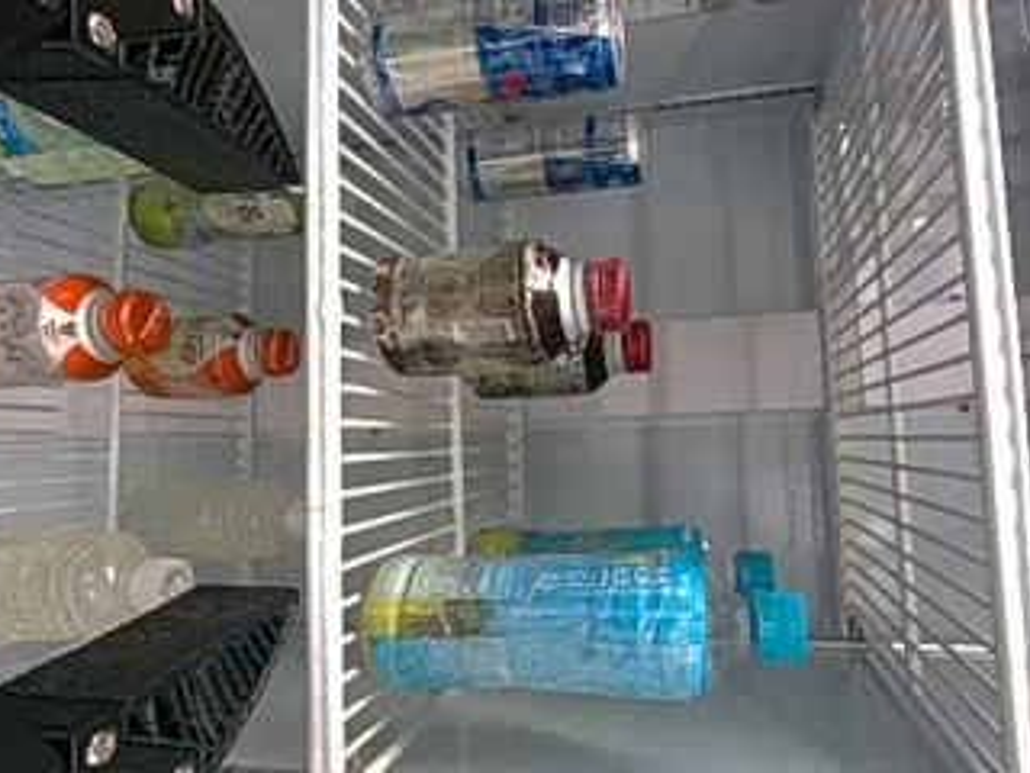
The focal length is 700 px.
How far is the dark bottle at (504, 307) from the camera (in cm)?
34.7
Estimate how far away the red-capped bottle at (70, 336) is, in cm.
40.3
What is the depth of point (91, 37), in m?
0.11
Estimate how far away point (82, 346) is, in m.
0.39
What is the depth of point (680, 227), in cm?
64.0
